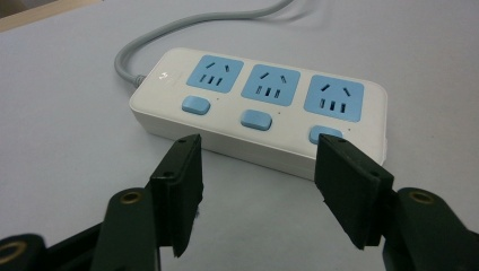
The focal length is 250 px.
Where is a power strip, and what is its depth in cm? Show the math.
Position in the image: (260, 106)
Edges: (137, 91), (385, 139)
Size in the image = √((385 − 137)² + (139 − 91)²) = 253 px
Physical size ≈ 16.5 cm
Distance from the camera = focal length × physical size / size in the image = 250 × 16.5 / 253 = 16.3 cm
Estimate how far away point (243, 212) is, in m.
0.152
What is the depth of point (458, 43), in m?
0.225
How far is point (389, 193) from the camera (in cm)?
7.1
